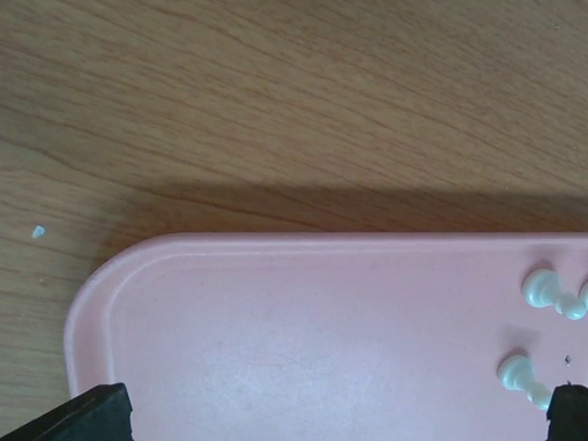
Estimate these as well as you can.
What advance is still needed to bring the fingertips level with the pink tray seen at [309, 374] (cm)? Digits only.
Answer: 6
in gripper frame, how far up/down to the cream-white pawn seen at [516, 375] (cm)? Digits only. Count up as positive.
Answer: -6
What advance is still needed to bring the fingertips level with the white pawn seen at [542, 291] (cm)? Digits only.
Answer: 8
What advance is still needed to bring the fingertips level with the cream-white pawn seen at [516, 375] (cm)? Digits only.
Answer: 8
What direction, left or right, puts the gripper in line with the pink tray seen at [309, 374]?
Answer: left
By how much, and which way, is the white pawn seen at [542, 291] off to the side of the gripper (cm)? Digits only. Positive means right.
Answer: +8
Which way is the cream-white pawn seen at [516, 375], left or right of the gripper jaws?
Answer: right
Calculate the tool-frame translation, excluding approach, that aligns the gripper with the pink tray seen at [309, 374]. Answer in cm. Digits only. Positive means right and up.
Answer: (-1, -4)
